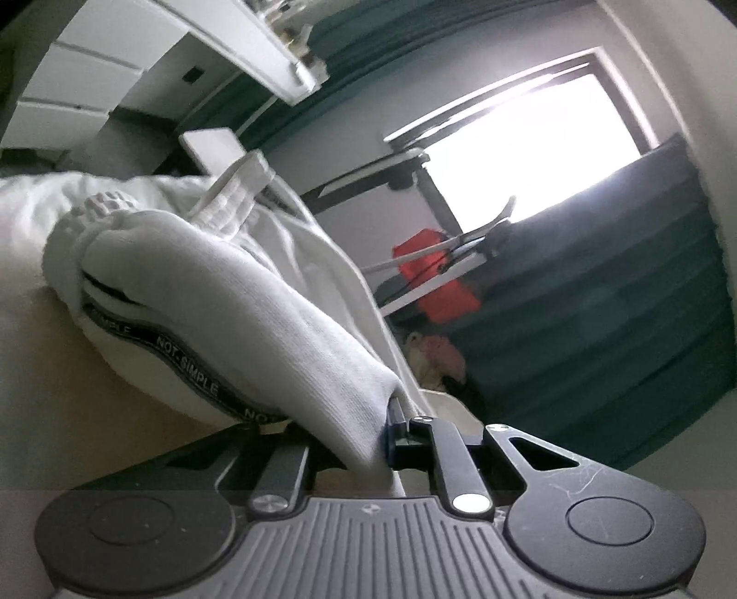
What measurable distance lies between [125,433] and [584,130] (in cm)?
212.7

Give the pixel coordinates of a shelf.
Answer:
(137,60)

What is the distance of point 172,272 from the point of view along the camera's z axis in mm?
88

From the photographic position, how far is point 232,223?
30.9cm

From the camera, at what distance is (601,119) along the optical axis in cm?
138.6

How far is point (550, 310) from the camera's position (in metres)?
1.557

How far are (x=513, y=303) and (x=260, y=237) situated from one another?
1.472 metres

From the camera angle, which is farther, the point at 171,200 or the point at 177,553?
the point at 171,200

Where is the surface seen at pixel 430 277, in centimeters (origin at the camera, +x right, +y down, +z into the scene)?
(20.1, -15.1, 120.3)

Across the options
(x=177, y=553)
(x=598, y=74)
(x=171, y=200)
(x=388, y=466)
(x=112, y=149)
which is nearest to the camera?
(x=177, y=553)

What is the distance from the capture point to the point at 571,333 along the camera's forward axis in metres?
1.564

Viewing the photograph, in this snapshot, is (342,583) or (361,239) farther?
(361,239)

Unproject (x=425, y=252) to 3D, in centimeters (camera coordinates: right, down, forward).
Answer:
(17.8, -22.9, 115.3)

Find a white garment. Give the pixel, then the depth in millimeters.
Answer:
[258, 295], 93 millimeters

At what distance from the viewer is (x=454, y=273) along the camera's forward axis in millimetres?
1093

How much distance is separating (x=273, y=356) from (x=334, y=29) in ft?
5.959

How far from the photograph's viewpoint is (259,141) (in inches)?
58.99

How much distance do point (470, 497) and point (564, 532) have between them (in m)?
0.021

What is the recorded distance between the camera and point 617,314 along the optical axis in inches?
59.01
